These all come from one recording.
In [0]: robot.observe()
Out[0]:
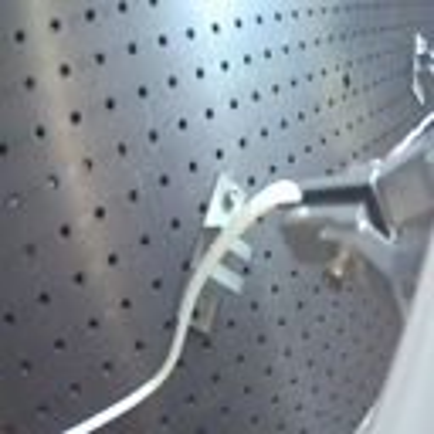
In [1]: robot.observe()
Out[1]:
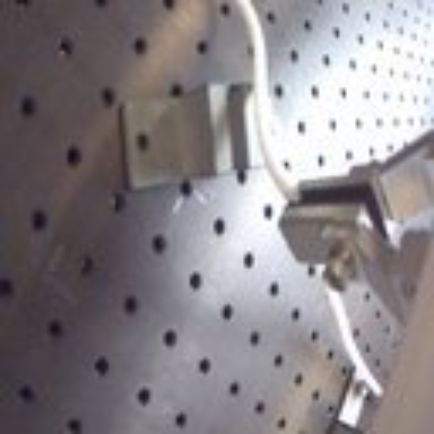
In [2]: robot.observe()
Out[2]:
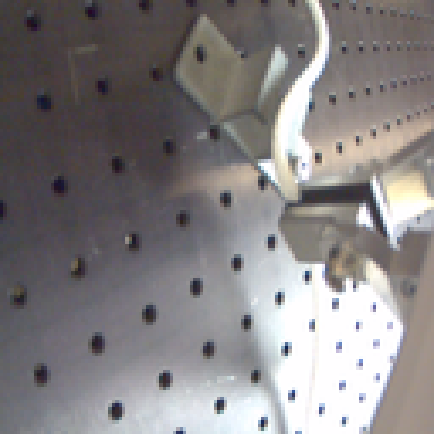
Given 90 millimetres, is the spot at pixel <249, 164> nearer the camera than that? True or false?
False.

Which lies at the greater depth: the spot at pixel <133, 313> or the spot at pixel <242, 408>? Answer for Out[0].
spot at pixel <242, 408>

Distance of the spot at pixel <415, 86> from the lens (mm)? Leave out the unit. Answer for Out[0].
461

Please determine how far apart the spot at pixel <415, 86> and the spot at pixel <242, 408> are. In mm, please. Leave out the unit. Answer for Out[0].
420

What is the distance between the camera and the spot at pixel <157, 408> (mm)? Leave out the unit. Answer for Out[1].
162

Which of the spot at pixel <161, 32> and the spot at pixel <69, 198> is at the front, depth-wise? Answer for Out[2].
spot at pixel <69, 198>

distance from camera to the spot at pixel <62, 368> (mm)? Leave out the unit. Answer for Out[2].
125

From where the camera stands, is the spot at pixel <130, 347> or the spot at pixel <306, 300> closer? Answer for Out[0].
spot at pixel <130, 347>

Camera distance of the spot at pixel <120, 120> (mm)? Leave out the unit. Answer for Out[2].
138

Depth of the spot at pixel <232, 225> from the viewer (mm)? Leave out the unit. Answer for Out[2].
172

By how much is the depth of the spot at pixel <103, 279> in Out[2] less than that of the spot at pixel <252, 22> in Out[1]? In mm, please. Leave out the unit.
27

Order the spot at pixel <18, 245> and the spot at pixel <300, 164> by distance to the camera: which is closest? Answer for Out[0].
spot at pixel <18, 245>

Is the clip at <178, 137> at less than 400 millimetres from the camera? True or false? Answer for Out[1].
True.

